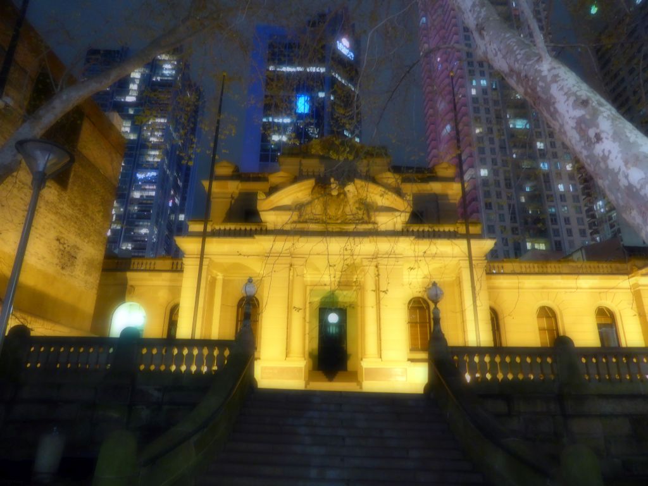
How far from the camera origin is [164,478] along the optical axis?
6.68 m

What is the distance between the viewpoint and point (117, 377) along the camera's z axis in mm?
9953

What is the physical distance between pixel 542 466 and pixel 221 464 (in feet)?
18.8

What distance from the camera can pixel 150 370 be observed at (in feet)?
33.6

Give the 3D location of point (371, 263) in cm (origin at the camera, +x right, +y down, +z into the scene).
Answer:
(234, 101, 2034)

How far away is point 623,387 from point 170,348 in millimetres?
11181

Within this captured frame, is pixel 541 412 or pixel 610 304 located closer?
pixel 541 412

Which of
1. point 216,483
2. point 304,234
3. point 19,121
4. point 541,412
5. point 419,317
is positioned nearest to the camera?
point 216,483

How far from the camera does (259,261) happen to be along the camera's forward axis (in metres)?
21.7

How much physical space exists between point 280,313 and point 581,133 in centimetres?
1647

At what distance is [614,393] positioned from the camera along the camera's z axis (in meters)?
9.92

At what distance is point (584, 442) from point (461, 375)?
297 centimetres

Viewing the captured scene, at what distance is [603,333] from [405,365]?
1310 centimetres

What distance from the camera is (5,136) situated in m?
14.4

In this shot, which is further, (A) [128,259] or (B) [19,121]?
(A) [128,259]

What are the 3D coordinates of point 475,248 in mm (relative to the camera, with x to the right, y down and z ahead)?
(7837, 278, 21453)

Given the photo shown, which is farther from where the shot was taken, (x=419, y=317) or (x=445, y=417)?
(x=419, y=317)

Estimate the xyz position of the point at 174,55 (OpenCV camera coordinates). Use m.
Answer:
(-4.87, -6.10, 13.49)

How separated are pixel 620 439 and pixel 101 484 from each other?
10.7 metres

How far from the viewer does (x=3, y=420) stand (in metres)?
9.63

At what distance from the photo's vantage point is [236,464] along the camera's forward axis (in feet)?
26.9

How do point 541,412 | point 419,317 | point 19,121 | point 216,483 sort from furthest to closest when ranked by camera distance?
1. point 419,317
2. point 19,121
3. point 541,412
4. point 216,483

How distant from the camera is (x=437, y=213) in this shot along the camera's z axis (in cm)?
2666
